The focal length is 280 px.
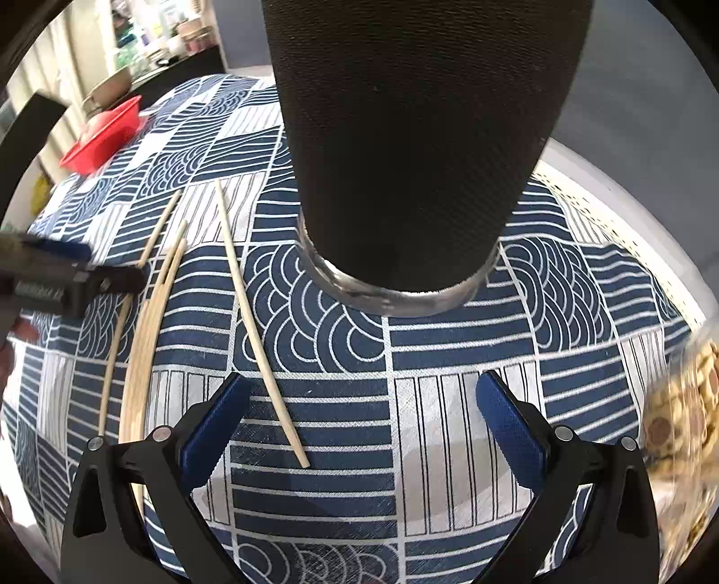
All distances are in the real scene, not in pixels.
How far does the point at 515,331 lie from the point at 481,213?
0.225 ft

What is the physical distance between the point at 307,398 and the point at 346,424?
0.066 feet

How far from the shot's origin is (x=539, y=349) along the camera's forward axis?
0.115 m

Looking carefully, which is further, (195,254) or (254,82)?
(254,82)

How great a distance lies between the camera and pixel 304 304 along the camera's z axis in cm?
13.1

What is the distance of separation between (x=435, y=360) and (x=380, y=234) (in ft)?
0.197

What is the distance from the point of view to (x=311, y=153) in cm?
7.9

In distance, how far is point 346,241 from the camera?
4.18 inches

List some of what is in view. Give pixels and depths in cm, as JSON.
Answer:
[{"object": "tall black utensil holder", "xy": [417, 157], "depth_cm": 6.3}, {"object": "single chopstick", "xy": [249, 323], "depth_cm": 12.4}]

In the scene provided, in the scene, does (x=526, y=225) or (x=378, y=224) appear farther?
(x=526, y=225)

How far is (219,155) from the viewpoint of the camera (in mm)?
201

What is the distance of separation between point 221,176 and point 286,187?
0.065m

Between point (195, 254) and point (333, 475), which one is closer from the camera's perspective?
point (333, 475)

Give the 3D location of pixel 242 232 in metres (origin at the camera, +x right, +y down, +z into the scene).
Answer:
(-0.070, -0.040, 0.154)

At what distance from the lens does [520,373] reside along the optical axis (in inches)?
4.34

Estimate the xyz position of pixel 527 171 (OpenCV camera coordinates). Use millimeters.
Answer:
(55, -42, 71)

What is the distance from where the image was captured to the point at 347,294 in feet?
0.420

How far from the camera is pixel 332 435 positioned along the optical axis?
0.337 feet
